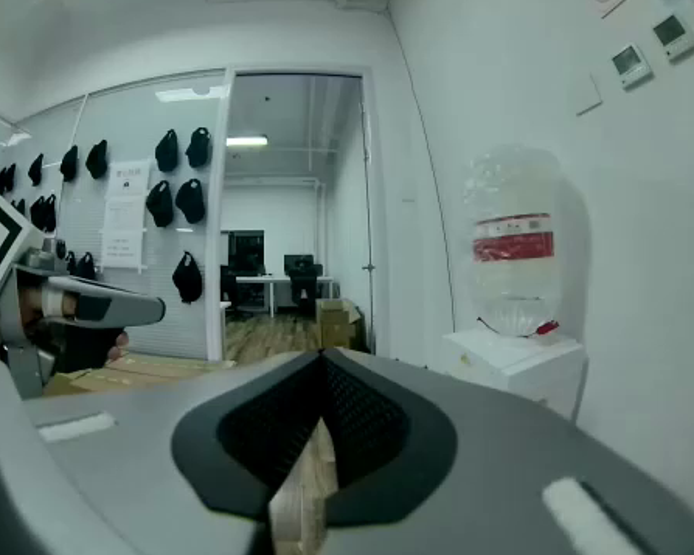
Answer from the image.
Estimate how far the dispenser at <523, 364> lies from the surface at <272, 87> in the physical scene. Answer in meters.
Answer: 3.560
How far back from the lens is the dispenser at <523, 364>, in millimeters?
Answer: 446
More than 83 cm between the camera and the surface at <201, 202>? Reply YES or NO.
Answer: YES
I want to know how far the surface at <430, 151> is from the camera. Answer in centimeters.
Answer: 110.8
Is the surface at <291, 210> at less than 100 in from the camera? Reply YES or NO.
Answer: NO
